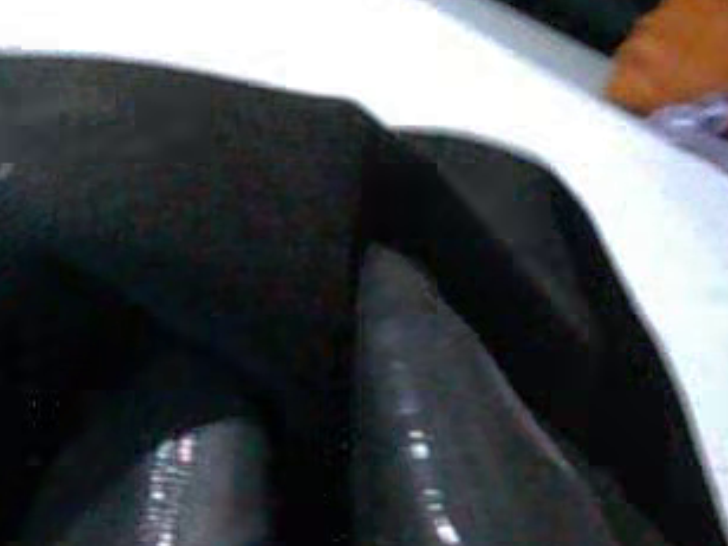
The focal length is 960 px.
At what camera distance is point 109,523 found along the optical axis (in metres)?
0.06

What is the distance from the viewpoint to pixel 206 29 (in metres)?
0.53

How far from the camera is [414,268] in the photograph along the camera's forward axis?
0.09 meters

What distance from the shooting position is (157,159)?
0.08 meters

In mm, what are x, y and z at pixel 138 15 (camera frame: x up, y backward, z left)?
(138, -500, 121)

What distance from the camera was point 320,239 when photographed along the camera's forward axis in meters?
0.08

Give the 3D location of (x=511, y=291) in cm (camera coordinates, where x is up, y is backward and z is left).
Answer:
(-0.2, -11.7, -1.7)

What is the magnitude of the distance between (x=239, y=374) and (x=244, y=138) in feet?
0.08

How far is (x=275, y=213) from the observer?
7.8cm

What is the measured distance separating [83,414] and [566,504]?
35 mm

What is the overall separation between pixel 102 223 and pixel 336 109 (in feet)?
0.14

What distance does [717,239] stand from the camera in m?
0.60

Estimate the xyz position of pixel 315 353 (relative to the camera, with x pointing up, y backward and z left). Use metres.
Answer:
(-0.006, -0.072, 0.004)

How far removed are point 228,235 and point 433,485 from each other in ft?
0.08

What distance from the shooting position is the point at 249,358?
2.76 inches

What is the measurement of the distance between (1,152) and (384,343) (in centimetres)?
3.3

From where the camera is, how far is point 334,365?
7.3cm
